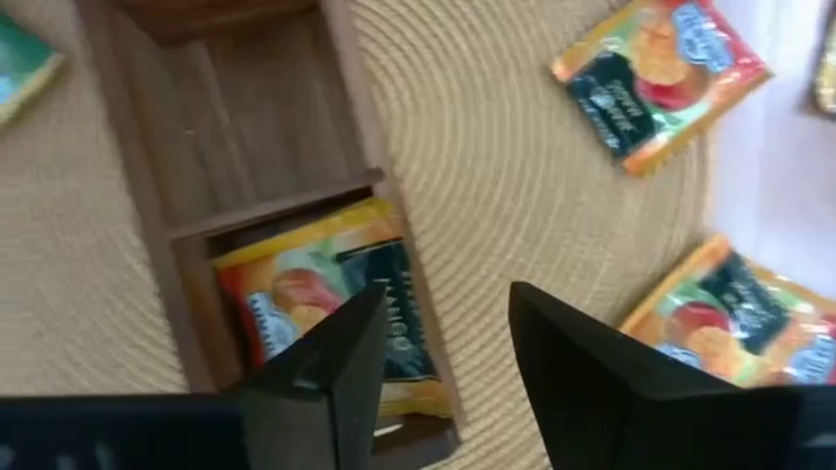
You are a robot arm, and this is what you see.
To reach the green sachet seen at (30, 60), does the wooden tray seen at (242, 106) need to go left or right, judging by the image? Left.
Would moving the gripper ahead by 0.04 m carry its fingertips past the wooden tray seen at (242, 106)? Nope.
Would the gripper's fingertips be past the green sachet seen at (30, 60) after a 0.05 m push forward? Nope.
